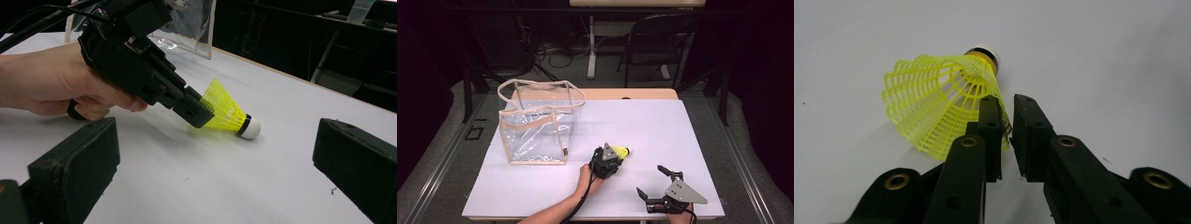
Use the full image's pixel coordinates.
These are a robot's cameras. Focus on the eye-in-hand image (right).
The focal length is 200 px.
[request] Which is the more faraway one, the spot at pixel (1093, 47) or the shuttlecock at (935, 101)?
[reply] the spot at pixel (1093, 47)
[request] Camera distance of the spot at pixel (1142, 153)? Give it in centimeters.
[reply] 13 cm
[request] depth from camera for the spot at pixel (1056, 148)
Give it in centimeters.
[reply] 7 cm
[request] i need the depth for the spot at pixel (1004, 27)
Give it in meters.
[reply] 0.19 m
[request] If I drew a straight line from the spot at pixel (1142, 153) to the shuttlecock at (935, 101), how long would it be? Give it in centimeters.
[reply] 13 cm
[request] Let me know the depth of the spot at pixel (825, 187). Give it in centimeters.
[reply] 11 cm
